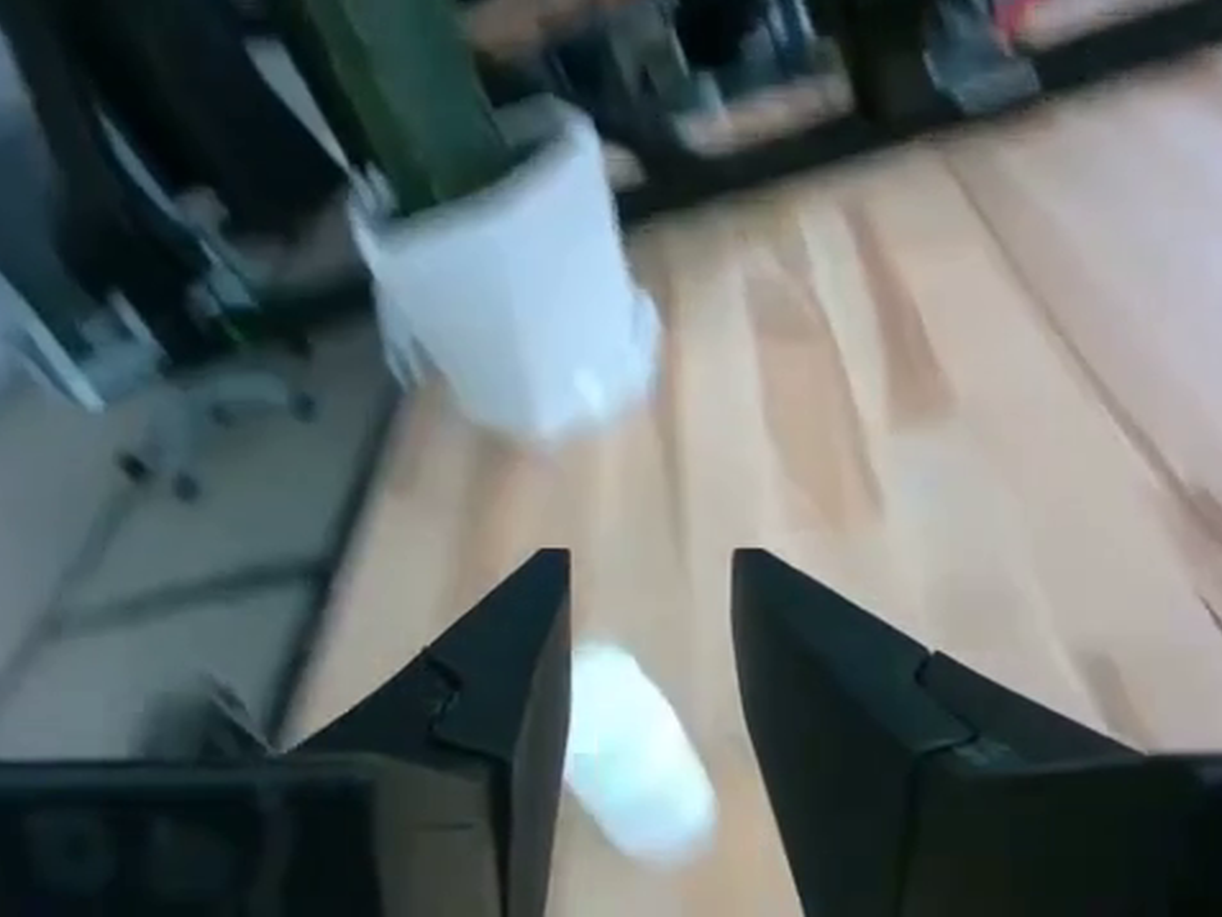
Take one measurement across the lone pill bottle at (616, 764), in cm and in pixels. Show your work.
Real span ≈ 3.8 cm
Edge pixels: (574, 793), (680, 721)
Span in pixels = √((680 - 574)² + (793 - 721)²) = 128 px
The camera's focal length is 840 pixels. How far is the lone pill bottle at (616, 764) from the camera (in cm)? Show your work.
Distance from the camera = focal length · real span / span in pixels = 840 · 3.8 / 128 = 24.9 cm
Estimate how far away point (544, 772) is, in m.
0.08
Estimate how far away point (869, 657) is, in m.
0.07
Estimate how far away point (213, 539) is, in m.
2.16
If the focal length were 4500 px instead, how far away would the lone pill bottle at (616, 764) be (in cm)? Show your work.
Distance from the camera = focal length · real span / span in pixels = 4500 · 3.8 / 128 = 133.6 cm
